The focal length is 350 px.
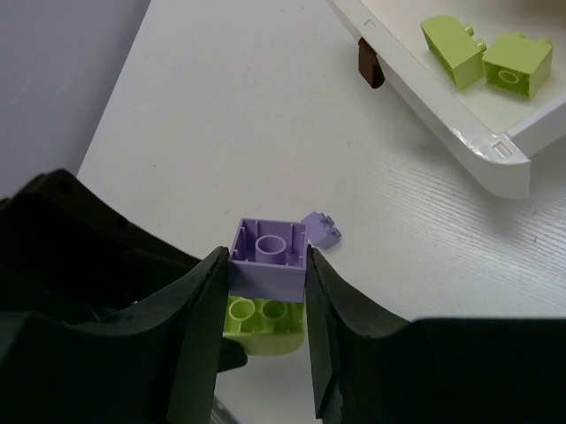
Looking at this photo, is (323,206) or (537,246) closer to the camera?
(537,246)

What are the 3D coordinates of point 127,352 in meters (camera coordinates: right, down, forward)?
(-0.022, 0.019, 0.049)

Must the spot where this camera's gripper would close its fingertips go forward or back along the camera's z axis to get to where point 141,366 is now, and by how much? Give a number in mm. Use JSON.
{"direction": "back", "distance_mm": 96}

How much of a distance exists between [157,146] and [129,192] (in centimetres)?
10.0

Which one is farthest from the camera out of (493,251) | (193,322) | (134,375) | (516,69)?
(493,251)

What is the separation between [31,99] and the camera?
26.22 inches

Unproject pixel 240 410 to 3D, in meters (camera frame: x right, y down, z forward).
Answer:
(-0.049, 0.225, 0.399)

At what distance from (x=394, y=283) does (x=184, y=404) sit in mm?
287

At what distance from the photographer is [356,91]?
1.311 ft

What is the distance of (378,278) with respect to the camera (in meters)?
0.34

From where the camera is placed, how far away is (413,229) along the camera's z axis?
0.33 metres

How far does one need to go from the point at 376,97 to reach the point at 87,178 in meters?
0.61

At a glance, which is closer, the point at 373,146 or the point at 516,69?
the point at 516,69

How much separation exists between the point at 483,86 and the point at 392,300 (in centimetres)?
19.8

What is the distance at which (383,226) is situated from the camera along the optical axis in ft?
1.15

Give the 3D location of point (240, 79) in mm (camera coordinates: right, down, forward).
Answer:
(-63, -204, 514)

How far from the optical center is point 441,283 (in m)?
0.31

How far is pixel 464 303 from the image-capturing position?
0.30 m

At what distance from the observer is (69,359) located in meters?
0.04

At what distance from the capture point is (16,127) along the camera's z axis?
0.67 m

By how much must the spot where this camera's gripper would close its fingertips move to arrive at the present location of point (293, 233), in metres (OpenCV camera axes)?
(0.011, -0.009, 0.008)

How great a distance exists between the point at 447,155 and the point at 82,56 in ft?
2.39

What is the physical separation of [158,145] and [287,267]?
53.0 cm

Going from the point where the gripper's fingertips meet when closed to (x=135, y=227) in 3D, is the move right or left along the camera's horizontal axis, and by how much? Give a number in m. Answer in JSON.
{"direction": "left", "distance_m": 0.075}

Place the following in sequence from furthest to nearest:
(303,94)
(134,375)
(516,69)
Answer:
(303,94) > (516,69) > (134,375)

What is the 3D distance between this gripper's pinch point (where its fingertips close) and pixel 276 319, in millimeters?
34

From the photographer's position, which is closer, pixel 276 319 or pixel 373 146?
pixel 276 319
